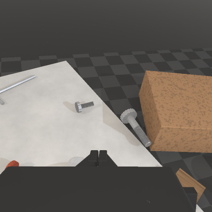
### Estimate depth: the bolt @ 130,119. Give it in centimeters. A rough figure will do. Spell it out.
Thirty-six centimetres

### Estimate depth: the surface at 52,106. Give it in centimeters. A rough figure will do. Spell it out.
Thirty-nine centimetres

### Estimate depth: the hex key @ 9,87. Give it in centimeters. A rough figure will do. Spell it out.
Forty centimetres

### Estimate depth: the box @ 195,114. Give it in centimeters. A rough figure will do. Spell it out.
Thirty-three centimetres

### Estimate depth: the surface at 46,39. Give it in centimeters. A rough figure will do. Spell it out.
Two hundred twenty-seven centimetres

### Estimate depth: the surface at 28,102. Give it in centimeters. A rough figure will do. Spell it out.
Thirty-nine centimetres

